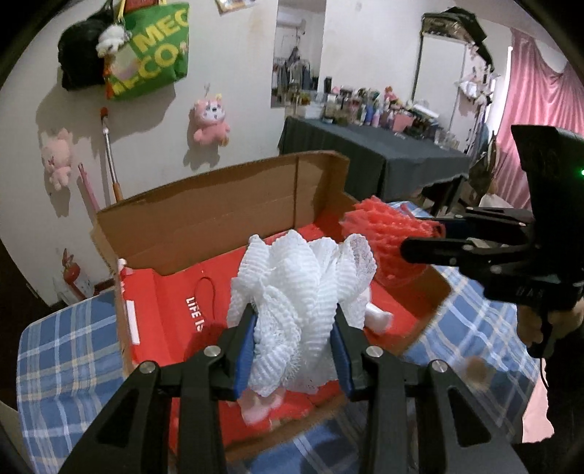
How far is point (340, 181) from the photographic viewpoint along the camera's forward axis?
35.1 cm

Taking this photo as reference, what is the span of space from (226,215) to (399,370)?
28.6 centimetres

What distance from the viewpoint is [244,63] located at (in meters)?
0.756

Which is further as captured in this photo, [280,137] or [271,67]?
[280,137]

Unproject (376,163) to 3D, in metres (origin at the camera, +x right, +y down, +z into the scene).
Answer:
(0.302, -0.324, 0.720)

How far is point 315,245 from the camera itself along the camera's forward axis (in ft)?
0.416

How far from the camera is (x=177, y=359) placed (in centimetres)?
20.7

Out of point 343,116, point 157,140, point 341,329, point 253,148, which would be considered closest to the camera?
point 341,329

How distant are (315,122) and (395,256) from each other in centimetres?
107.7

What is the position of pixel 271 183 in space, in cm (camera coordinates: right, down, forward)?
(-3.1, -10.0, 31.1)

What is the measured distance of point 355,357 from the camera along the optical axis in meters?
0.076

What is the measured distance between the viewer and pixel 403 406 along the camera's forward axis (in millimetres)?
48

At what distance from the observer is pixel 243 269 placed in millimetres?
123

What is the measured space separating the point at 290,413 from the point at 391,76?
1940 millimetres

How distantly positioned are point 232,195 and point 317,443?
31.3cm

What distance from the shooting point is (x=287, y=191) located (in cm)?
33.6

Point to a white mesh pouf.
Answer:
[299, 295]

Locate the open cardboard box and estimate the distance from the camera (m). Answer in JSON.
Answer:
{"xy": [218, 219], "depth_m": 0.298}

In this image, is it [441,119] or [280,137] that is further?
[441,119]
